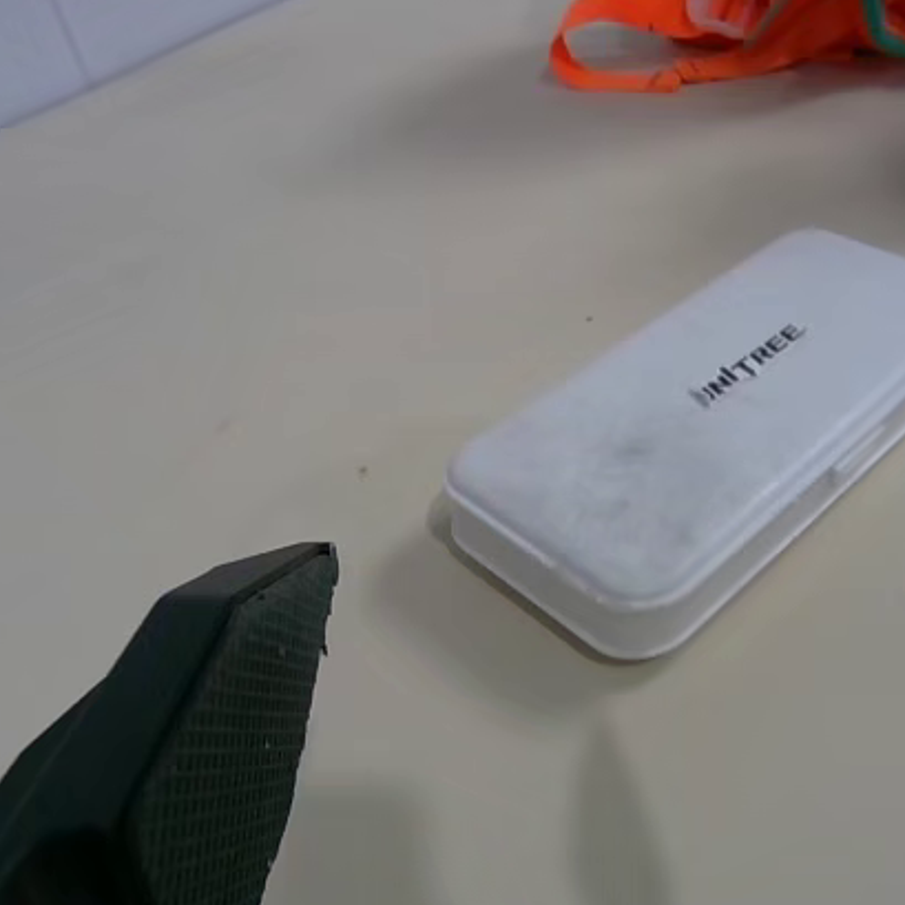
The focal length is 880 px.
The white box at pixel [627, 501] is approximately 2.6 inches in width.
The distance between the lens and the white box at pixel [627, 501] is 7.5 inches.
